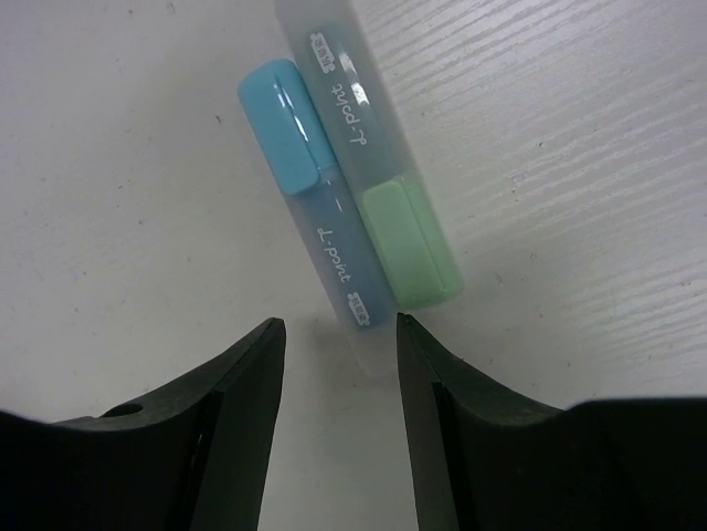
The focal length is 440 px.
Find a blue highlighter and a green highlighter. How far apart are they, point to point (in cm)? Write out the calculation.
Blue highlighter: at (273, 96), depth ≈ 14.4 cm
Green highlighter: at (333, 55), depth ≈ 13.9 cm
Offset in the image plane ≈ 2.3 cm
Depth offset = 14.4 - 13.9 = 0.5 cm
Distance = √(offset in the image plane² + depth offset²) = √(2.3² + 0.5²) = 2.4 cm
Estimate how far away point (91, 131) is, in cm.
18.6
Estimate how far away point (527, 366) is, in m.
0.158
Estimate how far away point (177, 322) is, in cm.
19.8
